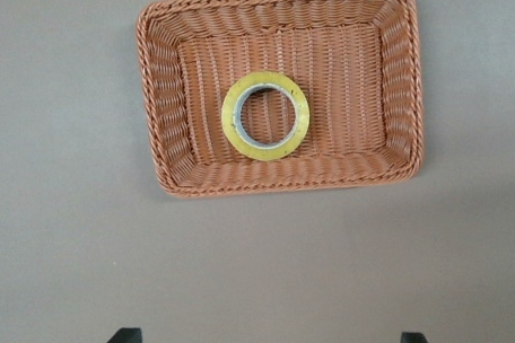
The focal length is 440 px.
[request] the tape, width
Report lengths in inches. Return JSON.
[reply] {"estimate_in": 4}
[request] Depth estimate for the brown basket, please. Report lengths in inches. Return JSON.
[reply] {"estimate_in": 23}
